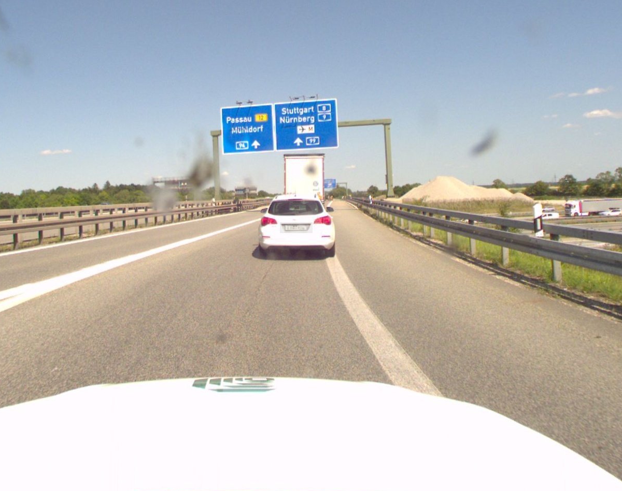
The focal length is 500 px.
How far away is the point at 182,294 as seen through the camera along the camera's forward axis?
7.52m

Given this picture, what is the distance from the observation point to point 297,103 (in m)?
42.0

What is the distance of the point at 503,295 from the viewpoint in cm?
811

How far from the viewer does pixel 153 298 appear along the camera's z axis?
277 inches

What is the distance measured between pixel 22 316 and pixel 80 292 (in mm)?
1614

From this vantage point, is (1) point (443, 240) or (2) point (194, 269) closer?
(2) point (194, 269)

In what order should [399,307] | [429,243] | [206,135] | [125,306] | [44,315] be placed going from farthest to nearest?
[206,135], [429,243], [399,307], [125,306], [44,315]

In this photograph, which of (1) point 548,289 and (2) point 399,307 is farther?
(1) point 548,289

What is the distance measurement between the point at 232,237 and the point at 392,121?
28214mm

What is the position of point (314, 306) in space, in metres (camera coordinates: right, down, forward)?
(0.00, 0.78, 6.95)

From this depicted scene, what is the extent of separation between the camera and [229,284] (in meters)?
8.39

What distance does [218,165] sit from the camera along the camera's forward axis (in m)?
43.0

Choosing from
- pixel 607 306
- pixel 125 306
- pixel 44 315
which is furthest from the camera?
pixel 607 306

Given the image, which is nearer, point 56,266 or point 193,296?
point 193,296

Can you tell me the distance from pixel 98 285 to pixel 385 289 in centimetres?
458

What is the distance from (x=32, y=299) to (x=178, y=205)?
78.7ft

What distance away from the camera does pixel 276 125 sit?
1664 inches

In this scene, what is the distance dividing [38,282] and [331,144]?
36.0 meters

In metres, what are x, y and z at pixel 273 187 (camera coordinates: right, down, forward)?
(-2.51, -3.72, 32.04)

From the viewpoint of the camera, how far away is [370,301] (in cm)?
734

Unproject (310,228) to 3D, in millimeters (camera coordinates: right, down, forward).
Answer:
(-59, -374, 10768)

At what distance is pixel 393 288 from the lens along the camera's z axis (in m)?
8.41

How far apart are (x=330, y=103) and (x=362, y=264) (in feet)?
109
